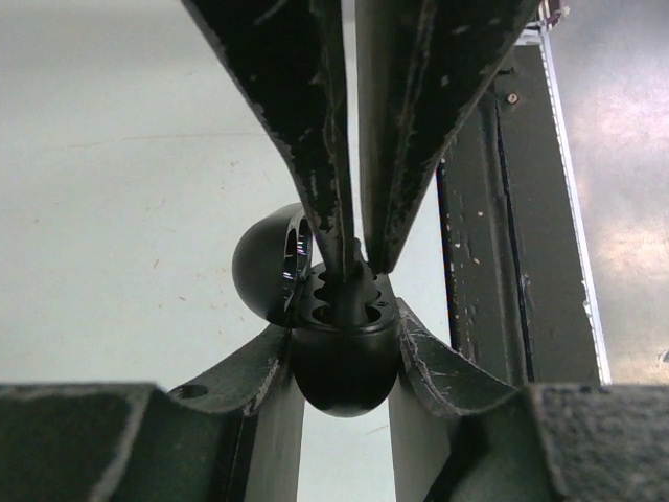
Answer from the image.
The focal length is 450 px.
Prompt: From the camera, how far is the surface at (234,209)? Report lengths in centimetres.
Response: 39.4 cm

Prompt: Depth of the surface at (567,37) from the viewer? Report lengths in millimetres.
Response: 467 mm

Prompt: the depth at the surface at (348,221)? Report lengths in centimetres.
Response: 8.3 cm

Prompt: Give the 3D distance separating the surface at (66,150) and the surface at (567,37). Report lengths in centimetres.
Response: 50.8 cm

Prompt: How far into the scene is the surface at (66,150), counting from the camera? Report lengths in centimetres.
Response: 40.3 cm

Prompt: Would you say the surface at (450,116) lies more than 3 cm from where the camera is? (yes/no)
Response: yes

